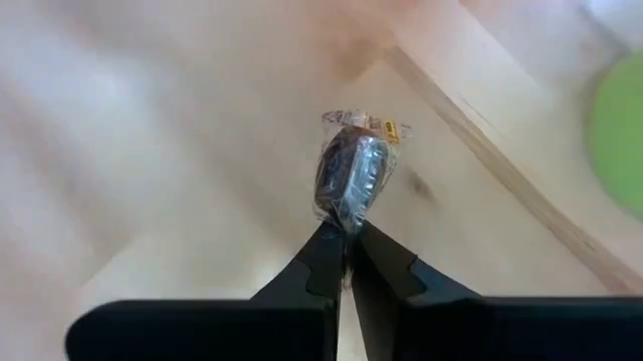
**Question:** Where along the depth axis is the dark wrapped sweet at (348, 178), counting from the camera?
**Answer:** 10.2cm

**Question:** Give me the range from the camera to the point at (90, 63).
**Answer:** 17.8cm

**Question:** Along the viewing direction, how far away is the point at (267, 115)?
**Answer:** 17.9cm

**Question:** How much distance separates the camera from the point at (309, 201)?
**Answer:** 17.7cm

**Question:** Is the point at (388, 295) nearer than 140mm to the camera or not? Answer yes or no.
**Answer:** Yes

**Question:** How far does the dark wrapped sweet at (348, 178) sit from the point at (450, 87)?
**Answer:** 11.6cm

